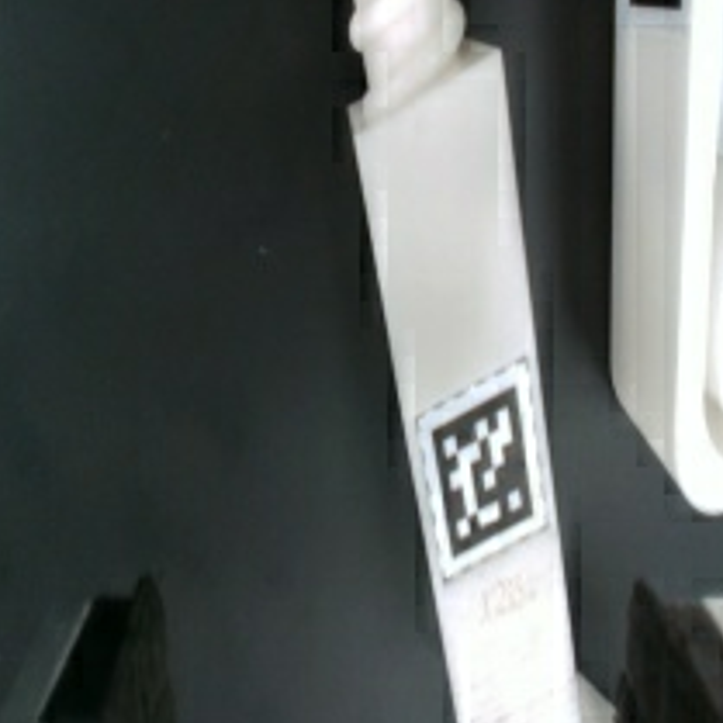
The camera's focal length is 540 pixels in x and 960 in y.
### the surface at (465, 465) or the surface at (375, 707) nearer to camera
surface at (465, 465)

### the surface at (326, 714) or the surface at (555, 223) nearer to camera
surface at (555, 223)

### How far is the surface at (243, 420) from where the picture was taken? [cm]
15.3

### How far from the camera would you say the surface at (700, 513) is? [cm]
16.9

### What's the camera depth reading for the surface at (84, 447)? [cm]
15.2

